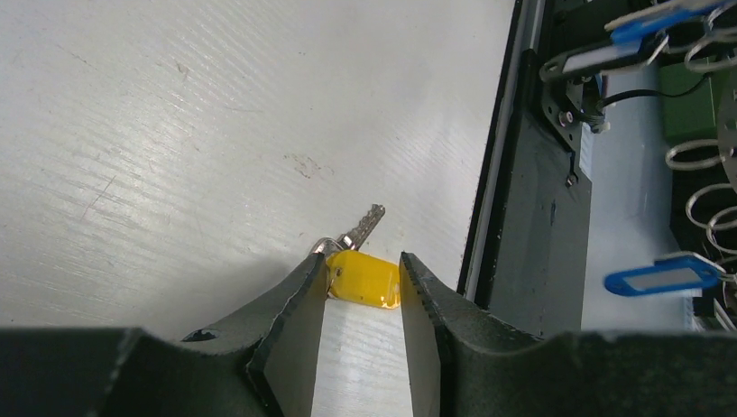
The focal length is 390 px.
> how far away is the yellow key located at (363,278) from the camera in this shot
17.6 cm
> Can you measure the surface at (596,191) to the yellow key located at (363,278)?
31.8 cm
> how about the surface at (242,21), is it farther than 39 cm from the camera
Write 1 for yes and 0 for no.
0
> i need the depth for the surface at (134,159)
12.9 cm
